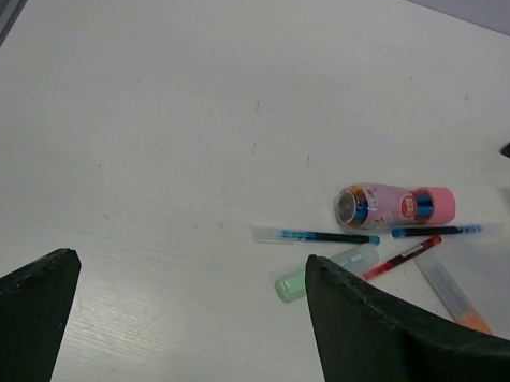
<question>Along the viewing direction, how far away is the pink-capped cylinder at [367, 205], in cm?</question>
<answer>41.9 cm</answer>
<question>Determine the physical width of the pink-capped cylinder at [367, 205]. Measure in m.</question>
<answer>0.040 m</answer>
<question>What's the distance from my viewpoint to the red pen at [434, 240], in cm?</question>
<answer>46.7 cm</answer>
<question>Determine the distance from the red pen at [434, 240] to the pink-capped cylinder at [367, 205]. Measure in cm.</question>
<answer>11.2 cm</answer>
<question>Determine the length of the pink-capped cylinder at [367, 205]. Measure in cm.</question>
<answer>12.8 cm</answer>
